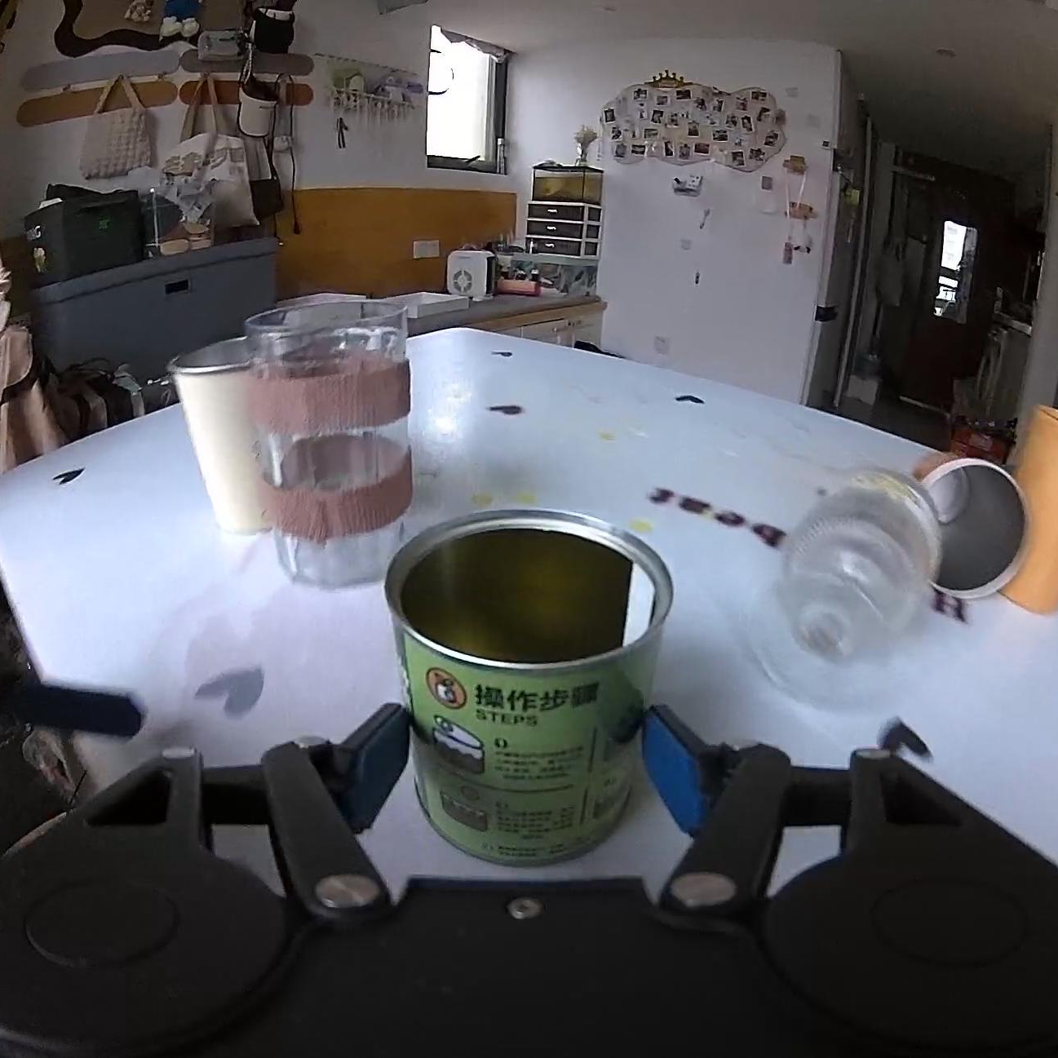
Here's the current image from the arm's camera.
### Give your best guess for how wide the green tin cup at (528, 702) is. Answer in centimetres. Roughly is fine. Number only.
5

### What depth does the camera see the green tin cup at (528, 702) at? Answer in centimetres. Roughly is fine. Number only.
11

### Camera distance of the white table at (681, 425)? Answer in centimetres. Roughly is fine. Number only.
52

### Say how far the green tin cup at (528, 702) is from the steel cup at (975, 535). Answer in centimetres. Roughly is fine. Number only.
32

### What's the depth to the steel cup at (975, 535)? Answer in centimetres. Roughly is fine. Number only.
29

